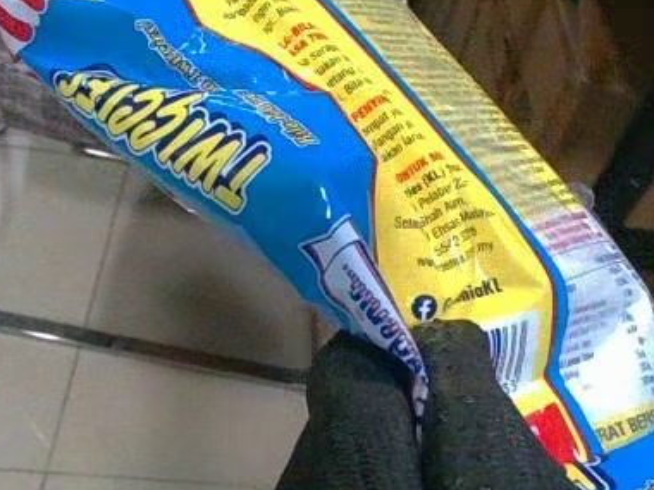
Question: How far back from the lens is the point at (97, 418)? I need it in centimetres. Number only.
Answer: 81.4

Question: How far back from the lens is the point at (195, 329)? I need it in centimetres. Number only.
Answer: 91.3

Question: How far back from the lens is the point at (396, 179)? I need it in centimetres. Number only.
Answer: 11.2

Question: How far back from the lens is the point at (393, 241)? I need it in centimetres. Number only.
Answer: 10.6

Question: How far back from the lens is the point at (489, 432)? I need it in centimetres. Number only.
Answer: 6.7

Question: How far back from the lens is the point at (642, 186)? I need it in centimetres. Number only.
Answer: 43.6

